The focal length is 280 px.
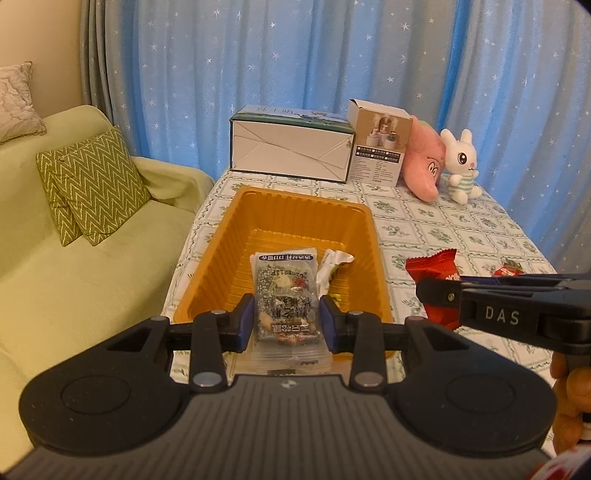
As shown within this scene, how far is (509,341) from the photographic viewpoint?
298 millimetres

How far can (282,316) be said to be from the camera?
0.14 meters

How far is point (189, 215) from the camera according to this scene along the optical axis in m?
1.05

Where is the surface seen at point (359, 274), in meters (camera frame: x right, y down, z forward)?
(0.095, 0.055, 0.361)

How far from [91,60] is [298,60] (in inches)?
40.19

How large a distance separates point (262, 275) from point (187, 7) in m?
1.13

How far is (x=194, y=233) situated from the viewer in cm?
43.1

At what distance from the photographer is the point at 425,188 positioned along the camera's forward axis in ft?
1.91

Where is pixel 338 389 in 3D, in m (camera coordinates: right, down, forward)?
(0.012, 0.037, 0.057)

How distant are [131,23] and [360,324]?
1.40m

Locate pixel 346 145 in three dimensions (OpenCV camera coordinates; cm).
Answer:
(12.7, -19.3, 57.5)

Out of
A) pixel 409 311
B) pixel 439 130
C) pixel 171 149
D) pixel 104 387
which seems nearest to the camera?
pixel 104 387

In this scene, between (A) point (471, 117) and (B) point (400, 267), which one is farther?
(A) point (471, 117)

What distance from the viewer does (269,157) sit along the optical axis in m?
0.60

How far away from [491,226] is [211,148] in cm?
102.9

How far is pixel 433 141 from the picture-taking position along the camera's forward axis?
23.41 inches

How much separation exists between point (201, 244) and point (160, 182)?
800mm

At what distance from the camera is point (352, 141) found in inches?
22.34

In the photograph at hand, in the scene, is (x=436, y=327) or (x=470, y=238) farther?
(x=470, y=238)

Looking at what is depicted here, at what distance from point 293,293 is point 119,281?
79.6 cm

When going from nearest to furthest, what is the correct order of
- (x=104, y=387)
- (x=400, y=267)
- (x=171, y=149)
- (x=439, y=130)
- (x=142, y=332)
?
(x=104, y=387), (x=142, y=332), (x=400, y=267), (x=439, y=130), (x=171, y=149)

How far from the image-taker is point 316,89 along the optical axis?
2.822 feet

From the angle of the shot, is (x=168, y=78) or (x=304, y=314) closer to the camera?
(x=304, y=314)
